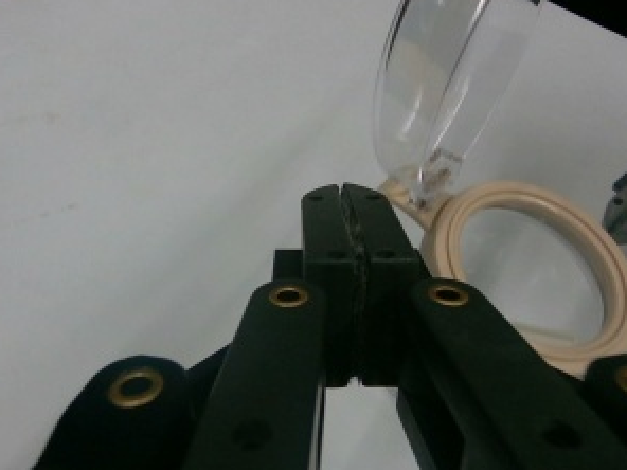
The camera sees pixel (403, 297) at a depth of 0.080 m.
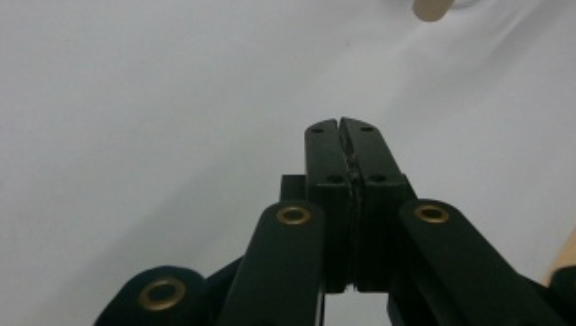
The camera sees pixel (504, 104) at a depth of 0.229 m.
